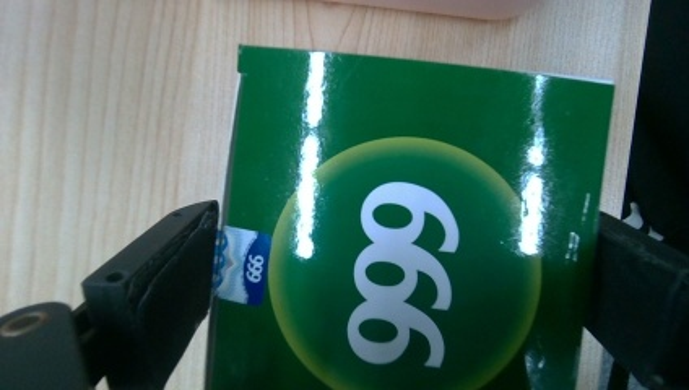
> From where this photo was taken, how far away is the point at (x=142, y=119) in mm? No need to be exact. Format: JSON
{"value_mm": 149}
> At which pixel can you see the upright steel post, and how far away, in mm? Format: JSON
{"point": null, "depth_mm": null}
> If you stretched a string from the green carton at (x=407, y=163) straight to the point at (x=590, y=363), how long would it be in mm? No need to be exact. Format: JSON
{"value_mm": 125}
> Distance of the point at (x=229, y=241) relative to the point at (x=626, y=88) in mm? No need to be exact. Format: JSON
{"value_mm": 157}
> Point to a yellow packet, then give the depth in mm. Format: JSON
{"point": null, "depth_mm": null}
